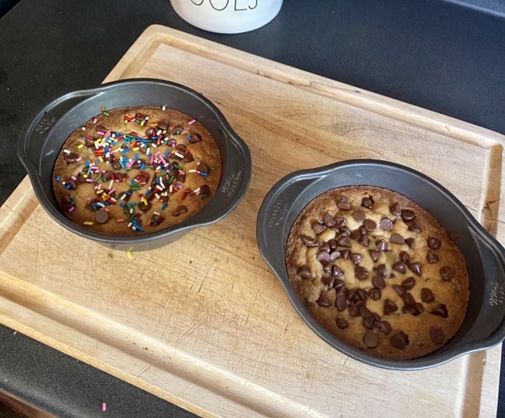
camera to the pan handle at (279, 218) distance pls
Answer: The pan handle at (279, 218) sits 0.516 meters from the camera.
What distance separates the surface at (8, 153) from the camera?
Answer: The estimated depth of the surface at (8, 153) from the camera is 0.620 meters.
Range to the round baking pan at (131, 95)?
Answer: The camera's distance to the round baking pan at (131, 95) comes out to 0.582 meters.
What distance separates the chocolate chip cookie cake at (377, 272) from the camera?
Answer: Relative to the camera, the chocolate chip cookie cake at (377, 272) sits at a depth of 0.531 meters.
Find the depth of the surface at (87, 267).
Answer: The z-distance from the camera to the surface at (87, 267) is 0.542 meters.
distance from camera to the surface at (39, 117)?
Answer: The camera's distance to the surface at (39, 117) comes out to 0.544 meters.
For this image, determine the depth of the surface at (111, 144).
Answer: From the lens, the surface at (111, 144) is about 0.580 meters away.
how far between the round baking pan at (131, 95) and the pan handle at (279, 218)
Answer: Straight-line distance, the round baking pan at (131, 95) to the pan handle at (279, 218): 0.175 meters.
